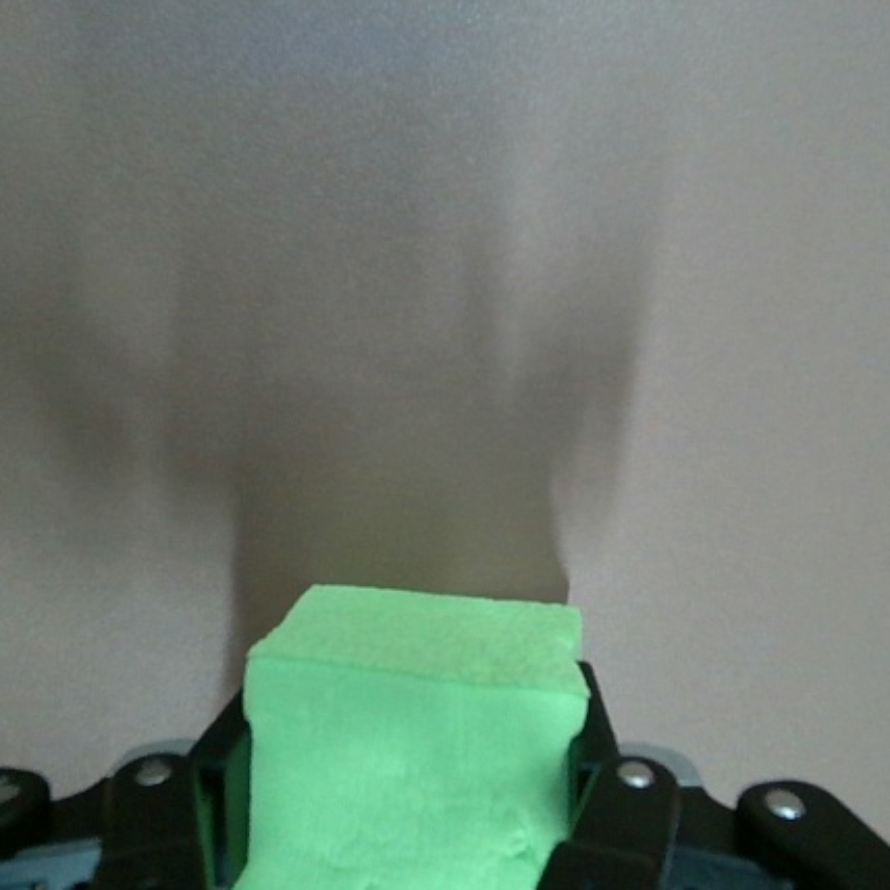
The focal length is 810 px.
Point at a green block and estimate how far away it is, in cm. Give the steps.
Location: (414, 716)
Opposite edges: (254, 747), (567, 775)
Apparent size = sqrt((567 - 254)^2 + (775 - 747)^2) = 314 px
Physical size: about 5.0 cm
Distance from the camera = focal length * physical size / apparent size = 810 * 5.0 / 314 = 12.9 cm
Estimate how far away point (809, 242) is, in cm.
17.7
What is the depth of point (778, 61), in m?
0.167
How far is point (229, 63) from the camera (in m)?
0.153
